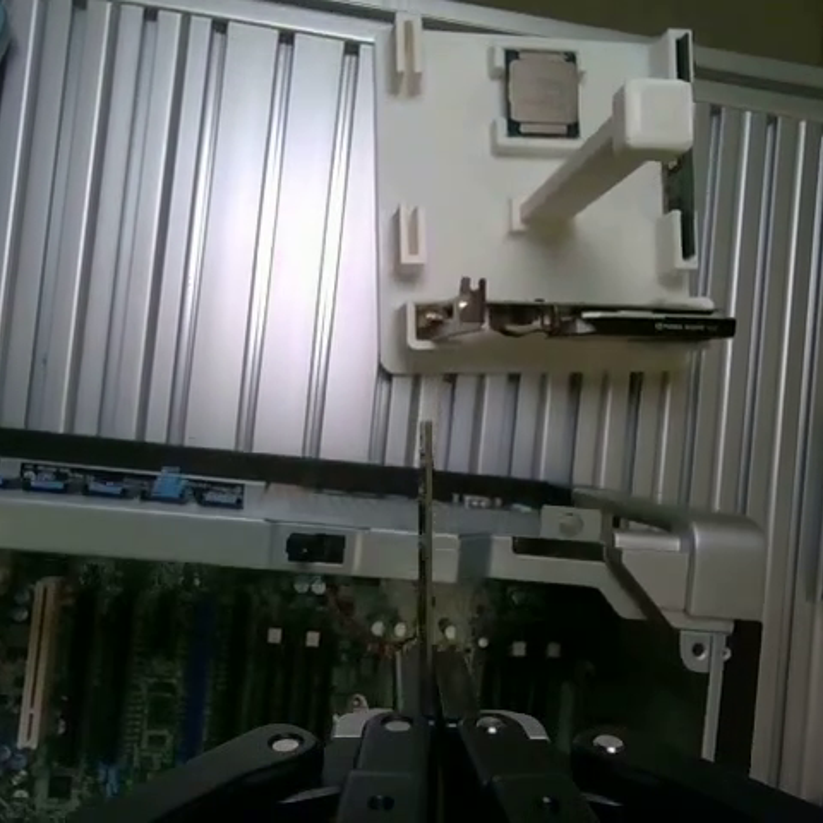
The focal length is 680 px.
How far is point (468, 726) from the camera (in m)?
0.109
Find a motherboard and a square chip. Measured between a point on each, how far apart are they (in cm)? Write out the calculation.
Motherboard: at (177, 705), depth ≈ 37.1 cm
Square chip: at (539, 90), depth ≈ 39.8 cm
Gap across the image ≈ 40.9 cm
Depth gap = 39.8 − 37.1 = 2.7 cm
Total distance = √(gap across the image² + depth gap²) = √(40.9² + 2.7²) = 41.0 cm
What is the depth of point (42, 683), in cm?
35.0
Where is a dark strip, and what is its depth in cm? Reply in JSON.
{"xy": [654, 321], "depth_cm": 34.3}
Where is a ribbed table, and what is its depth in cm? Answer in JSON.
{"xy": [177, 223], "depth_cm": 39.1}
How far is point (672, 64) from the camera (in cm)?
40.0
